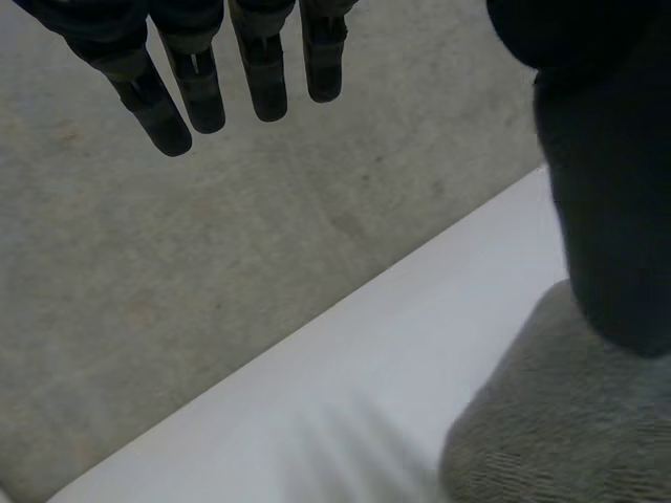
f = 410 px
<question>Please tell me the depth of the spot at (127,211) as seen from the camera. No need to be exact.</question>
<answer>about 57 cm</answer>
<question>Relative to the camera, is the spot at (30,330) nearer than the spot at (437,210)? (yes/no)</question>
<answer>yes</answer>
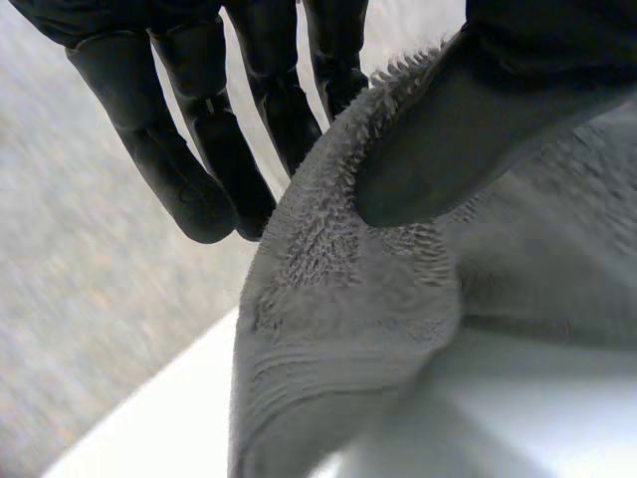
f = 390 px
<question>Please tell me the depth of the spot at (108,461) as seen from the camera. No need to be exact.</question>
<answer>about 48 cm</answer>
